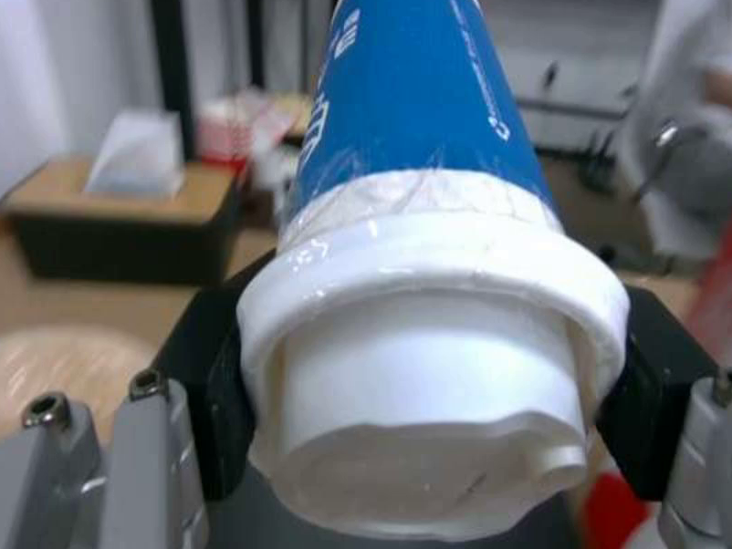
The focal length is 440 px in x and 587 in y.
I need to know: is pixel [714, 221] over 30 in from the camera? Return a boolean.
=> True
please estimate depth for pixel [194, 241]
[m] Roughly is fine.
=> 0.50 m.
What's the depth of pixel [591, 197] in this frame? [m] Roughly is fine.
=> About 2.25 m.
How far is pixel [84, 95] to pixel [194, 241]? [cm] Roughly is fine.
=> Somewhere around 24 cm.
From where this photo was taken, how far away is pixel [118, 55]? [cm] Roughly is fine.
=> Approximately 63 cm.
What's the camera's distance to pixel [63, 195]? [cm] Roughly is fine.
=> 50 cm or so.
